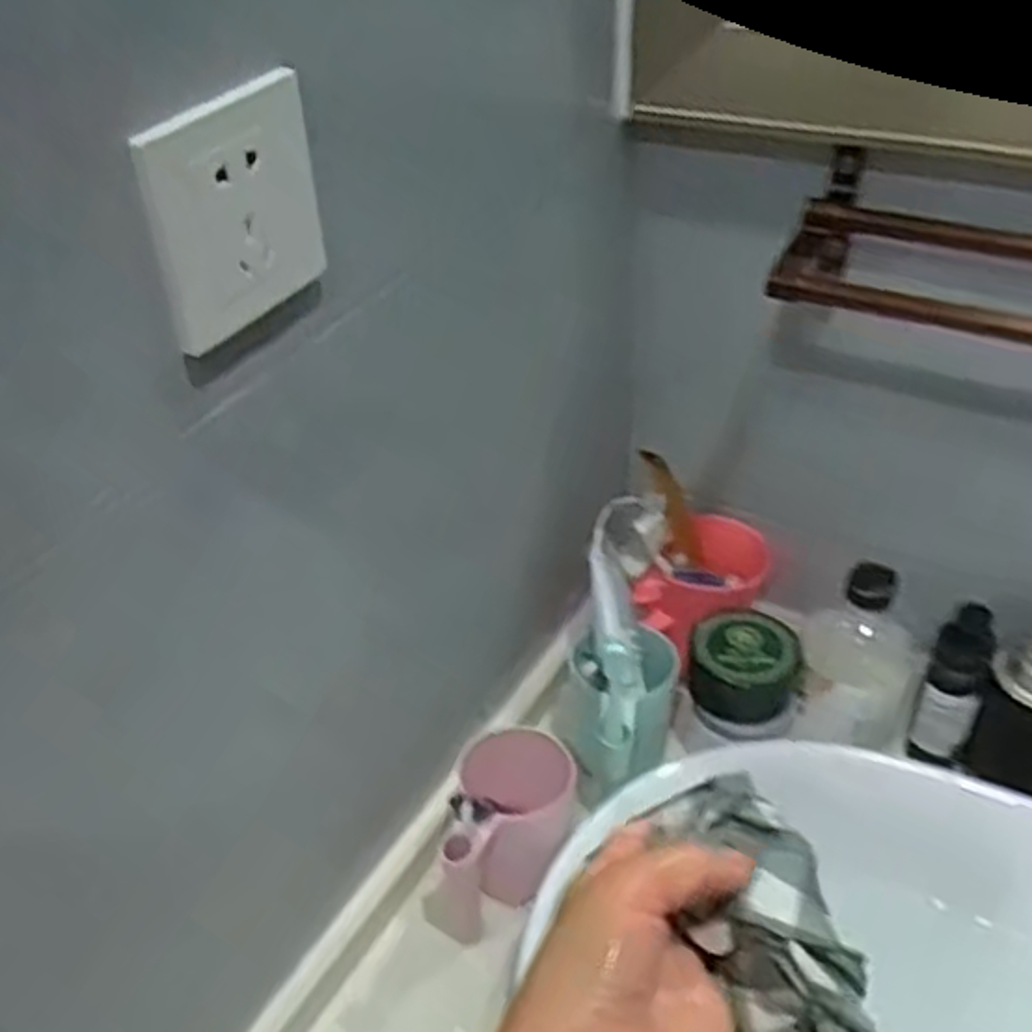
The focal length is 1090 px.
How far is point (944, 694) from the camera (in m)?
0.734
